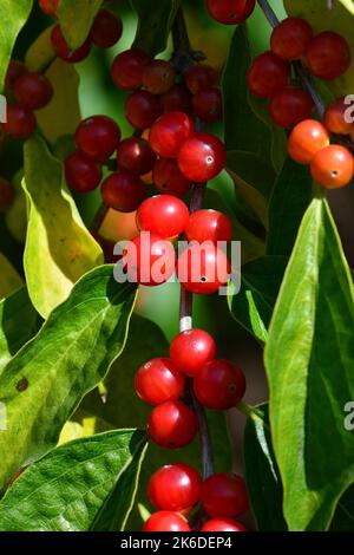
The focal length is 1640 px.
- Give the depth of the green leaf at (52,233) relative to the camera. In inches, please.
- I'd say 9.8 inches.
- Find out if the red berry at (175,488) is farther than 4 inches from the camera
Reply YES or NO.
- YES
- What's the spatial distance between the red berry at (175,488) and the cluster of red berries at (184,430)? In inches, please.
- I get 0.3 inches.
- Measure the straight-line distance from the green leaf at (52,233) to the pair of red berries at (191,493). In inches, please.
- 2.0 inches or so.
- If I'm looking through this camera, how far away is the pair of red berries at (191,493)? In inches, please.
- Roughly 8.7 inches from the viewpoint.
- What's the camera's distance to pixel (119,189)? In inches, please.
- Maybe 9.9 inches.
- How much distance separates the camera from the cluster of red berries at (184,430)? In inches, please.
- Around 8.8 inches.
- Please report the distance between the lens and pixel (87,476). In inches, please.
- Around 9.1 inches.
